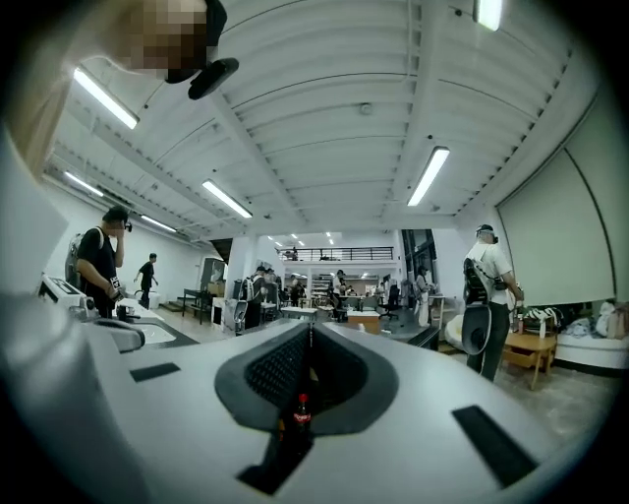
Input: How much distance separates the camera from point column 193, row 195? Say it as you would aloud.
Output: eight feet
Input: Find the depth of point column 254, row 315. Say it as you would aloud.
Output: ten feet
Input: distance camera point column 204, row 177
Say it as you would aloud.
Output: seven feet
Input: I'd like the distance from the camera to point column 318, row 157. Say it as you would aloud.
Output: six feet
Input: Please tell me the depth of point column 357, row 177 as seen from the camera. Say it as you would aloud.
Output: seven feet
